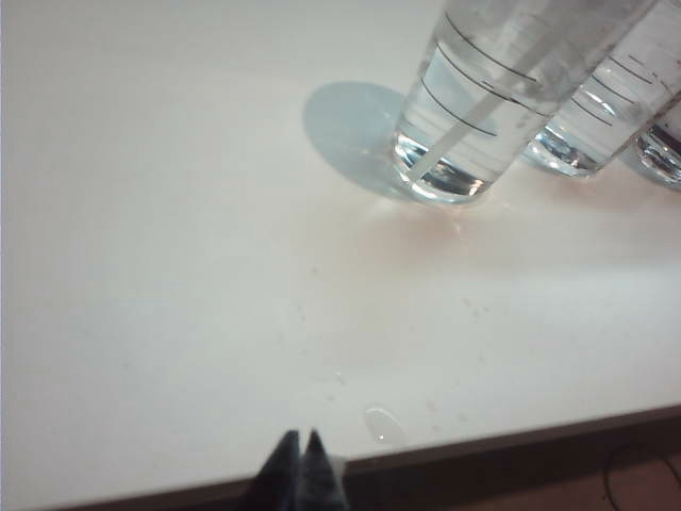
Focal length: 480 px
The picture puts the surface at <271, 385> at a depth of 177 mm.
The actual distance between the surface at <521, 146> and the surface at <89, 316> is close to 211 mm.
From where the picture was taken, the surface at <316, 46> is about 331 mm away.
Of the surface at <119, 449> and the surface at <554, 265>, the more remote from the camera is the surface at <554, 265>.
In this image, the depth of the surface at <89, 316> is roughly 171 mm.
